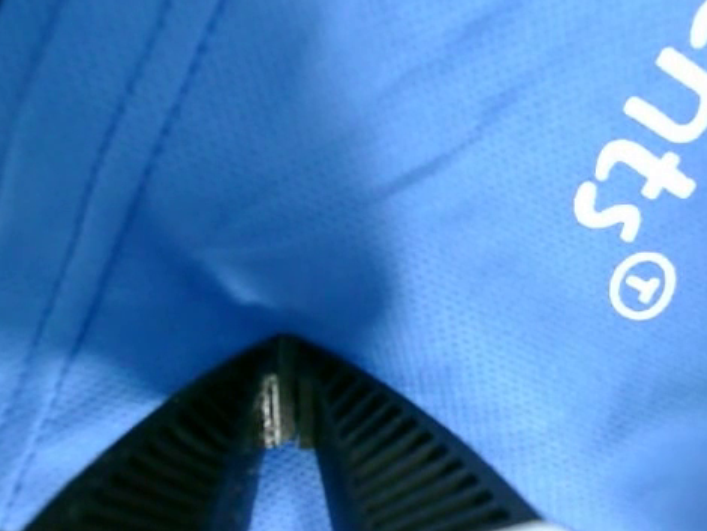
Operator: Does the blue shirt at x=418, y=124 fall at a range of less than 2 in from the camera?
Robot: no
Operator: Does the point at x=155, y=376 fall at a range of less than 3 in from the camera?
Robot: no
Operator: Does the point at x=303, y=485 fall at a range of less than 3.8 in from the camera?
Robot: no
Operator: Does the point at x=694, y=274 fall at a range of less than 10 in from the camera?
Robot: yes
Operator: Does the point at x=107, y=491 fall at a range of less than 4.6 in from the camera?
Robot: yes
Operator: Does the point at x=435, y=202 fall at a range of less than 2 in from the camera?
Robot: no
